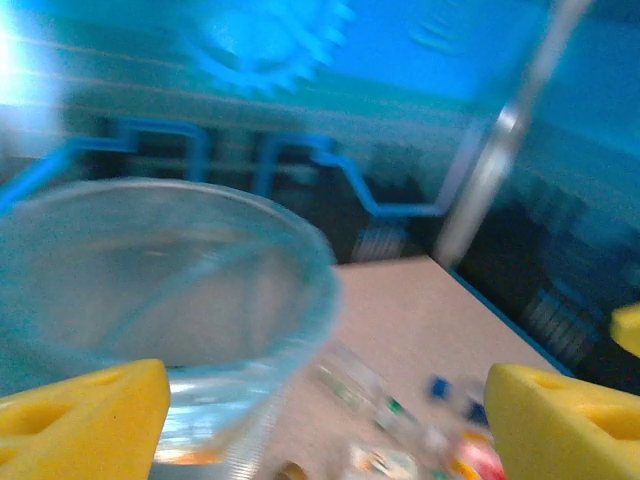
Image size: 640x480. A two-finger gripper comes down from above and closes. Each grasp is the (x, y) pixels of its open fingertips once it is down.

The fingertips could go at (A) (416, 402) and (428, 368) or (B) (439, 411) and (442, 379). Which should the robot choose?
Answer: B

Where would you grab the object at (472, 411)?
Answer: [[427, 398], [482, 416]]

